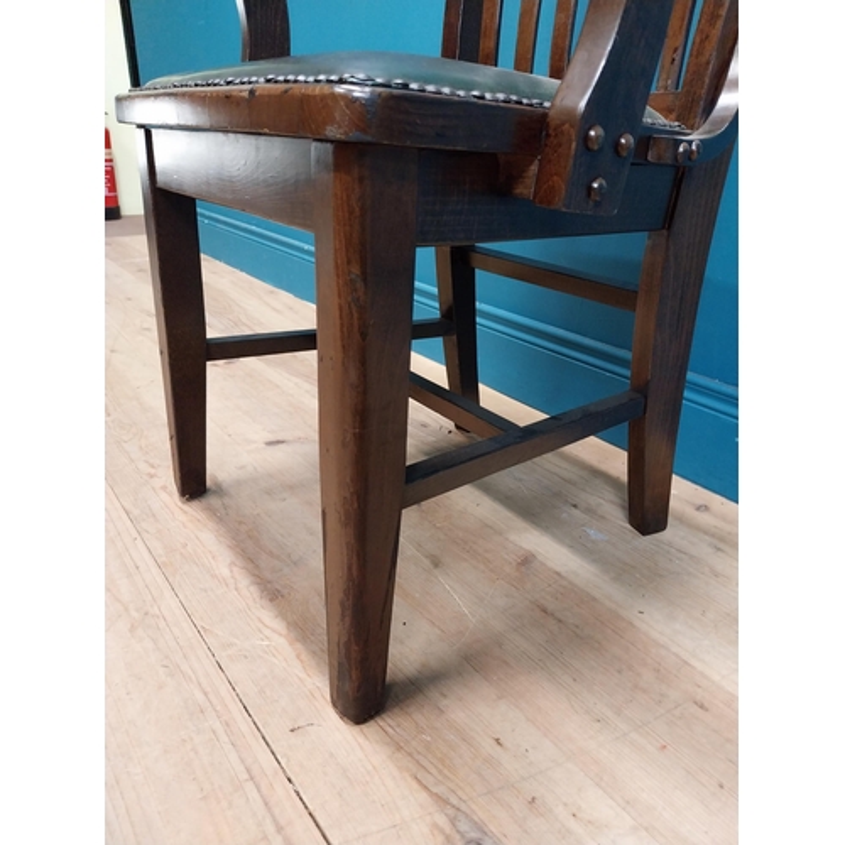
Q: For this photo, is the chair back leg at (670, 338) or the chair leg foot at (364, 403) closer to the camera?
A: The chair leg foot.
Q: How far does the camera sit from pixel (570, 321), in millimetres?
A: ~1483 mm.
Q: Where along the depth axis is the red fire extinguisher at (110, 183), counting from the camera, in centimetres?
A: ~355.2 cm.
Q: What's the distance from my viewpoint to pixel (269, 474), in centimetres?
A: ~130.3 cm.
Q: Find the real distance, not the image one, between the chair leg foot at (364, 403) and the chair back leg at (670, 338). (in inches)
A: ~17.9 in.
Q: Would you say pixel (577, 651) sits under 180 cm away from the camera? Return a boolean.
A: True
